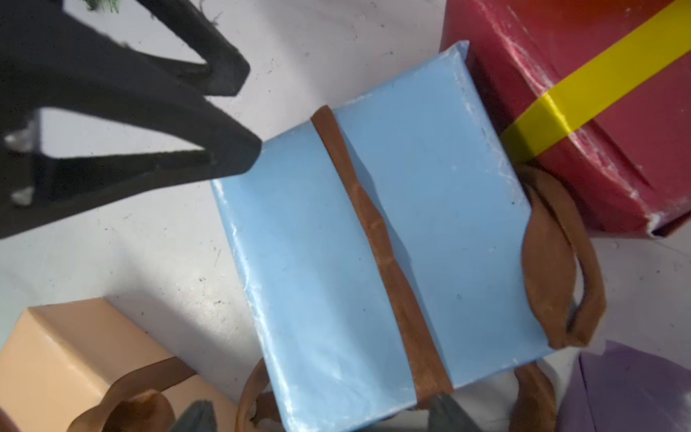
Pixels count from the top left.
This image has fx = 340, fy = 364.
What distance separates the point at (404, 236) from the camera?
15.2cm
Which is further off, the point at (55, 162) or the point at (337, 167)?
the point at (337, 167)
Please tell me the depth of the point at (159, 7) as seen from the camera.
10.2cm
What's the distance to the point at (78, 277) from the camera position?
25.0cm
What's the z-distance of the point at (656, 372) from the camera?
15.5cm
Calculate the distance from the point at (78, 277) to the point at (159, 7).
23.8cm
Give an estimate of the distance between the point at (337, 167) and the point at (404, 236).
4.1cm
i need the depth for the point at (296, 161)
15.9cm
